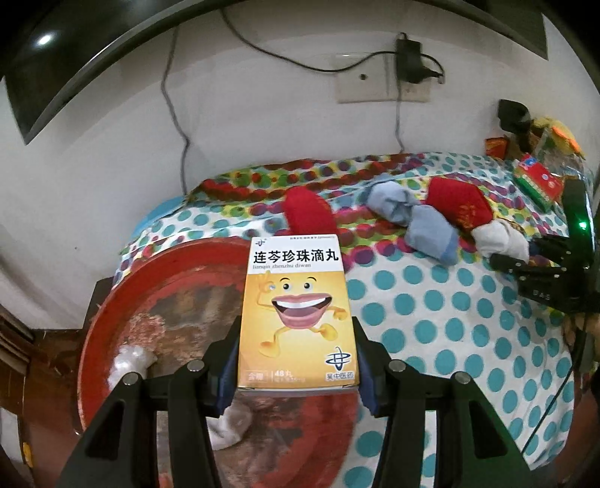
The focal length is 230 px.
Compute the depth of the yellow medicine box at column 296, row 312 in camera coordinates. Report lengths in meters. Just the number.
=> 0.100
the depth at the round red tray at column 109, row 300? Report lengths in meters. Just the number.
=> 0.231
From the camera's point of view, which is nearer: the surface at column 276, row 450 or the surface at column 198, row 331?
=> surface at column 276, row 450
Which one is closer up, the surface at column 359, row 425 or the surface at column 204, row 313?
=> surface at column 359, row 425
